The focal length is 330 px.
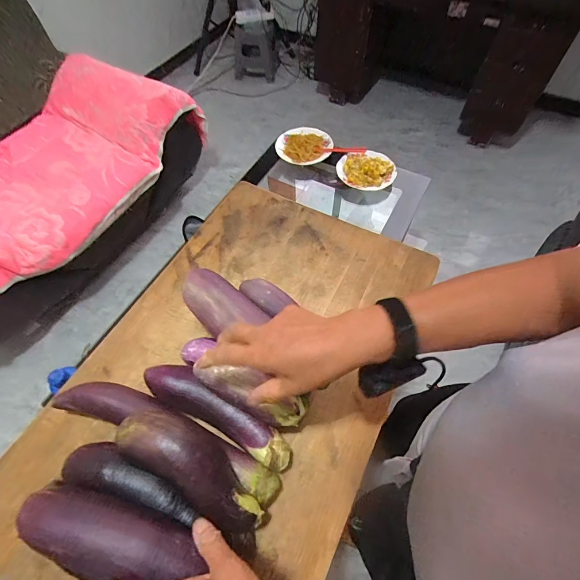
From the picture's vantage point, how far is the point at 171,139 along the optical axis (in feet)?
4.802

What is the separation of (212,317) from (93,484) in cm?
23.3

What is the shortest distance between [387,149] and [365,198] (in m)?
1.005

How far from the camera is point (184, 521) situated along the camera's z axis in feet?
1.210

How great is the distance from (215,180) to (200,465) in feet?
5.312

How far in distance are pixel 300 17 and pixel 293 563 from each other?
2.508 m

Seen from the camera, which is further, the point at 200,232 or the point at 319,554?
the point at 200,232

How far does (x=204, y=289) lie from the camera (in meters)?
0.440

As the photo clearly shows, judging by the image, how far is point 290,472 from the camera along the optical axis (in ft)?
1.438

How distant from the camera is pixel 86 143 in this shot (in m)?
1.320

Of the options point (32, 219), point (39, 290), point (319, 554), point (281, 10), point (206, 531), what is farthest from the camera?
point (281, 10)

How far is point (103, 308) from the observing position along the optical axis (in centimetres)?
138.3

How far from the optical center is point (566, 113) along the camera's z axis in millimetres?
2026

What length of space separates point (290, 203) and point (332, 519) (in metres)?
0.517

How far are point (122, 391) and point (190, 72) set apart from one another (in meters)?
2.541

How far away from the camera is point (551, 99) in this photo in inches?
77.56

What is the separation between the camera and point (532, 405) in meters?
0.224

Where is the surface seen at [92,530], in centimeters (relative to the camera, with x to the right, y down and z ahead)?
(-19.0, 23.2, 32.2)

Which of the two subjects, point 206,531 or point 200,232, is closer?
point 206,531

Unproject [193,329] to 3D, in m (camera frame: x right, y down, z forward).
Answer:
(-0.156, 0.064, 0.537)

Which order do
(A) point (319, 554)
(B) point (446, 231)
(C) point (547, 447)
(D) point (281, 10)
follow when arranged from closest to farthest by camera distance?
(C) point (547, 447) < (A) point (319, 554) < (B) point (446, 231) < (D) point (281, 10)

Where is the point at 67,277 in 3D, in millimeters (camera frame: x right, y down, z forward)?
(-904, -53, 1357)

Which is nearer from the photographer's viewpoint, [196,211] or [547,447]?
[547,447]
